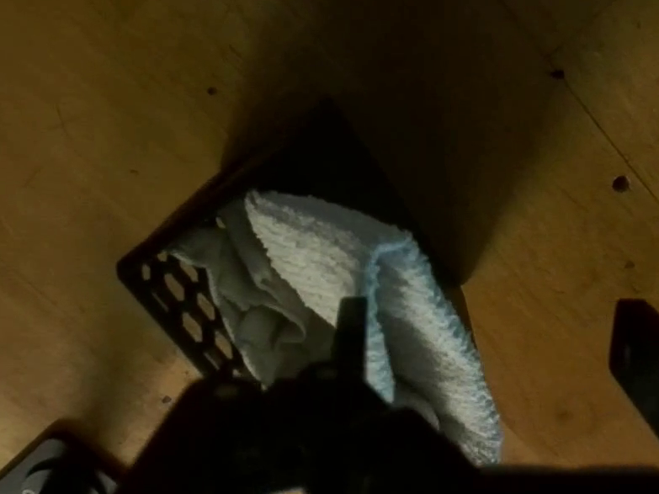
Give the depth of point (587,77) relative to the camera.
Answer:
~30.5 centimeters
How far away from the viewer does point (501,34) sit?
Answer:
~30.3 centimeters
Please give distance of point (3,207) from point (642,459).
Answer:
~41.7 centimeters
If you measured from the camera, how much farther would point (3,207) be than point (268,16)?
Answer:
~5.4 centimeters
So is point (642,459) further from the camera than 63 centimeters, would you say?
Answer:
no
Estimate the camera's range to point (496,193).
Answer:
~33.2 centimeters
distance camera point (203,161)
Answer:
~34.4 centimeters
